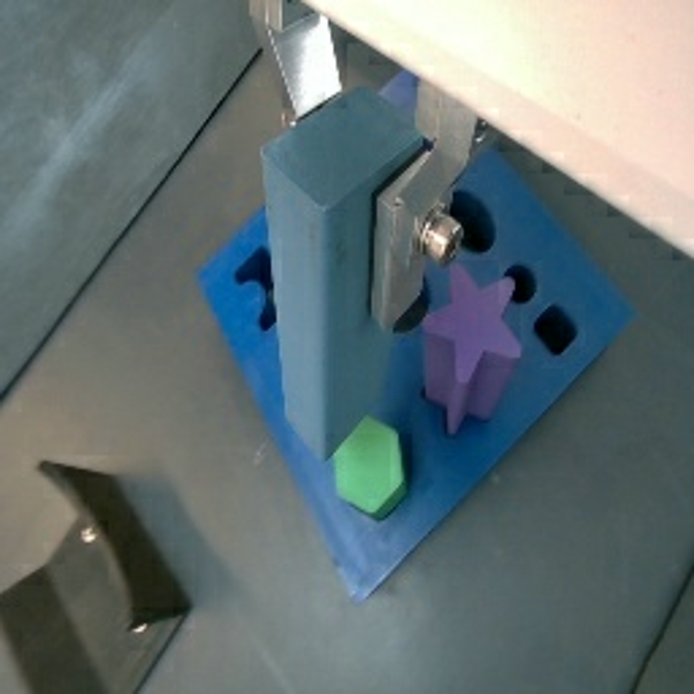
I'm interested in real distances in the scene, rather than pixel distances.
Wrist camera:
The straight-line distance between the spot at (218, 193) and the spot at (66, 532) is 0.28 metres.
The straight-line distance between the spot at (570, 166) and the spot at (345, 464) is 0.19 metres.
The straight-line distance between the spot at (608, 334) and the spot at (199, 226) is 0.36 metres.
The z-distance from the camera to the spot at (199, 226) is 0.42 metres.
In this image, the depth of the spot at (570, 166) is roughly 0.07 metres.
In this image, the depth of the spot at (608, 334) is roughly 0.27 metres.
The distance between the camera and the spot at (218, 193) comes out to 0.43 metres.
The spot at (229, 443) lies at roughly 0.36 metres from the camera.
